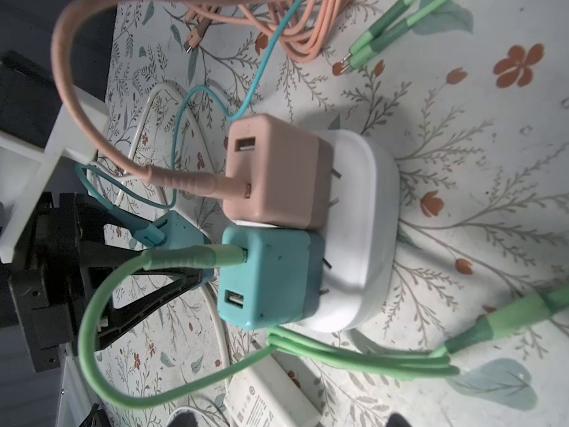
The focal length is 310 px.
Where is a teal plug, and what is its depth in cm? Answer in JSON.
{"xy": [269, 289], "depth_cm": 13.0}
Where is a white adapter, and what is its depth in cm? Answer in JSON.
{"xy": [275, 416], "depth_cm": 18.6}
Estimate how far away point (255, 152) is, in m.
0.123
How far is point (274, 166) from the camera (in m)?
0.123
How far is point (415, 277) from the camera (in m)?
0.157
